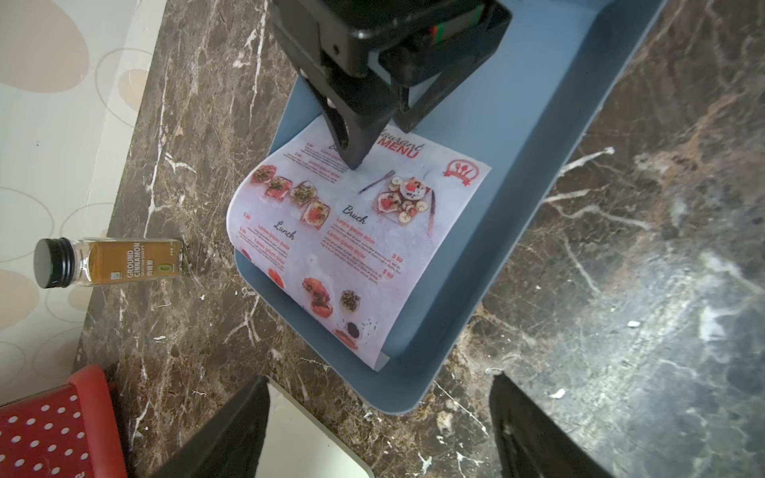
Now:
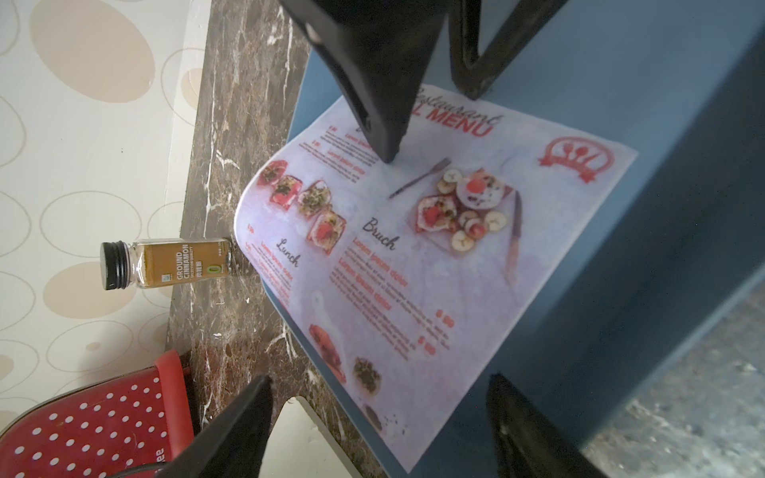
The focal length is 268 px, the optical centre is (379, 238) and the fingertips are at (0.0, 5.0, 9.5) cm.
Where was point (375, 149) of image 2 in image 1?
[346, 161]
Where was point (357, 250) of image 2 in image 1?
[340, 225]
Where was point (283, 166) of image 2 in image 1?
[272, 170]
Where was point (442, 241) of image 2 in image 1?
[393, 217]
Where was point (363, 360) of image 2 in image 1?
[348, 291]
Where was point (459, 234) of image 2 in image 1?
[403, 213]
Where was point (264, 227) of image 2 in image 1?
[260, 214]
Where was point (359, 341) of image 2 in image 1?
[344, 280]
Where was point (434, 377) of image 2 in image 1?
[393, 289]
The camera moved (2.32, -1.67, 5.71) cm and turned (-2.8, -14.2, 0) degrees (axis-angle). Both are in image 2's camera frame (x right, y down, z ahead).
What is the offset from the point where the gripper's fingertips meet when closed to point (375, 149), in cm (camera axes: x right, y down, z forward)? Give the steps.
In image 1: (346, 161)
Lens distortion: small
Corrected for the turn = (346, 161) rotated by (2.8, 14.2, 0) degrees = (413, 147)
Disparity in x = 413 - 375 = 38 px
Pixels from centre = 413 - 379 = 34 px
Depth = (focal length · move right - pixels from centre · move ahead) / disparity = (268 · 2.32 - 34 · 5.71) / 38 = (621.76 - 194.14) / 38 = 427.62 / 38 = 11.3 cm
Right of the camera ≈ -0.1 cm
Down from the camera ≈ -3.5 cm
Offset = (right, down, depth) - fingertips = (-0.1, -3.5, 11.3) - (0.0, 5.0, 9.5) = (-0.1, -8.5, 1.8) cm
Between the fingers? no
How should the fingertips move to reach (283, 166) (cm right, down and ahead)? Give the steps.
In image 1: (272, 170)
Lens distortion: small
Corrected for the turn = (272, 170) rotated by (2.8, 14.2, 0) degrees = (343, 161)
Disparity in x = 343 - 283 = 60 px
Pixels from centre = 343 - 379 = -36 px
Depth = (focal length · move right - pixels from centre · move ahead) / disparity = (268 · 2.32 - (-36) · 5.71) / 60 = (621.76 - (-205.56)) / 60 = 827.32 / 60 = 13.8 cm
Right of the camera ≈ -5.0 cm
Down from the camera ≈ -3.5 cm
Offset = (right, down, depth) - fingertips = (-5.0, -3.5, 13.8) - (0.0, 5.0, 9.5) = (-5.0, -8.5, 4.3) cm
Between the fingers? no
